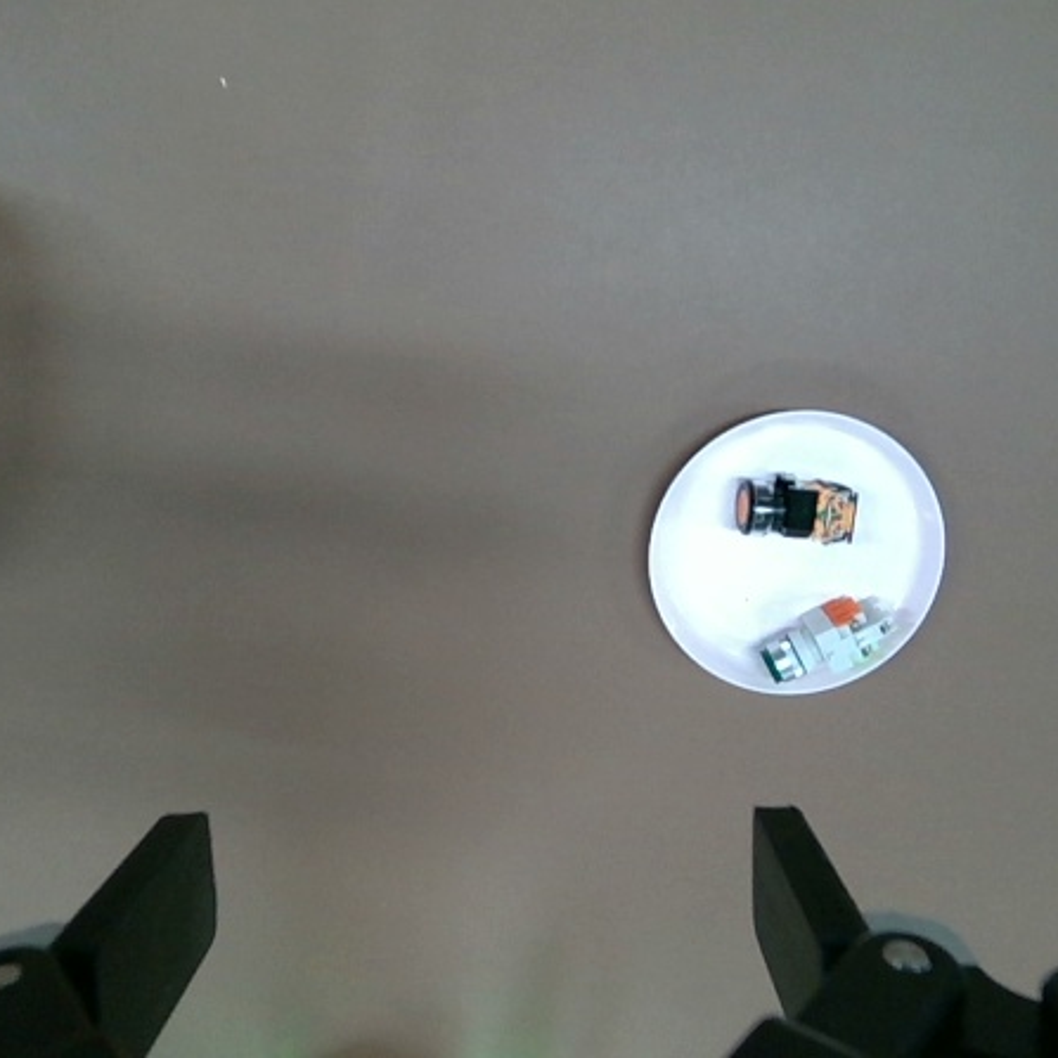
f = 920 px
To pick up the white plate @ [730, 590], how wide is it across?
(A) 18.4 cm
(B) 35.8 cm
A
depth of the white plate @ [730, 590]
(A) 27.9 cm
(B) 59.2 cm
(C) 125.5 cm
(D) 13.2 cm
B
